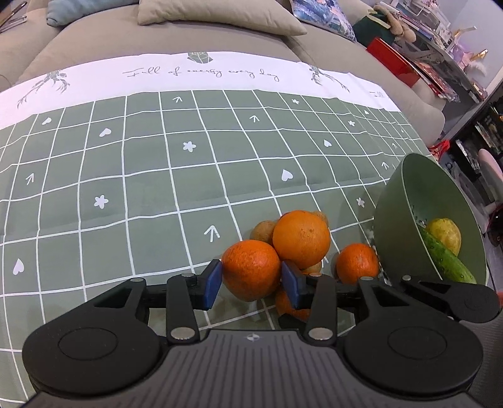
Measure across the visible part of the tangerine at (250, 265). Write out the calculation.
Real size ≈ 4.1 cm
Edge pixels: (249, 239), (253, 300)
Apparent size = √((253 - 249)² + (300 - 239)²) = 61 px
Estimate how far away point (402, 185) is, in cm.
18.4
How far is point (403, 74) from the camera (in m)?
0.747
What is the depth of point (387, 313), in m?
0.062
